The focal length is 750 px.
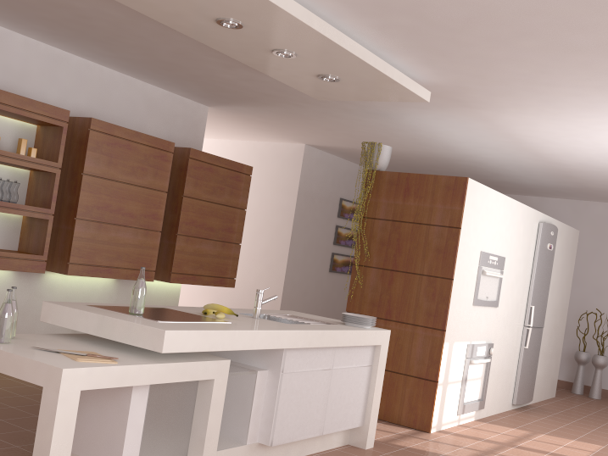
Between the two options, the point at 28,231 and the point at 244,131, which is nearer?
the point at 28,231

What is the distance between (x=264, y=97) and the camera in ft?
21.2

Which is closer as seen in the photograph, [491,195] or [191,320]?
[191,320]

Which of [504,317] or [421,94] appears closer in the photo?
[421,94]

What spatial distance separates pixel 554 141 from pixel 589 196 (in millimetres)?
3315

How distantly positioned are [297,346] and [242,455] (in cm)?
65

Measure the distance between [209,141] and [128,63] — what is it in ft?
11.6

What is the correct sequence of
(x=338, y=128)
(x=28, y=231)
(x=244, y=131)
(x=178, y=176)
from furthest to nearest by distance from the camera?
1. (x=244, y=131)
2. (x=338, y=128)
3. (x=178, y=176)
4. (x=28, y=231)

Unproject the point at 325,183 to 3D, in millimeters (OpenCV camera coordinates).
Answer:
(261, -542, 9199)

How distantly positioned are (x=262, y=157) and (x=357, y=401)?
4.76 meters

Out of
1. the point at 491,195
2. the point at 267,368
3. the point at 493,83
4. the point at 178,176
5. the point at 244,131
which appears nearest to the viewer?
the point at 267,368

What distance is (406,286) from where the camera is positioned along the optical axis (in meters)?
5.96

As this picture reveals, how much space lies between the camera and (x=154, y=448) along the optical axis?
3.46 metres

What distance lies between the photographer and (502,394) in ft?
23.2

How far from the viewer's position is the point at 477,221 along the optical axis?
19.9 ft

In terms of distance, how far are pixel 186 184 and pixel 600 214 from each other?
5.79 metres

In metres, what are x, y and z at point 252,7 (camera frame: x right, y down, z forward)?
(-0.25, -1.07, 3.69)

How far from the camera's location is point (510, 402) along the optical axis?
7.33 m

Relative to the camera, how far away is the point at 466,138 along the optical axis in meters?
6.87

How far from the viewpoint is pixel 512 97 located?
5.13 meters

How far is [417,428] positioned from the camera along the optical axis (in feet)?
18.9

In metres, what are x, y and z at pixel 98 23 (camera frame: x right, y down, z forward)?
(-1.32, -1.32, 4.98)

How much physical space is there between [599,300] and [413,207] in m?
4.78
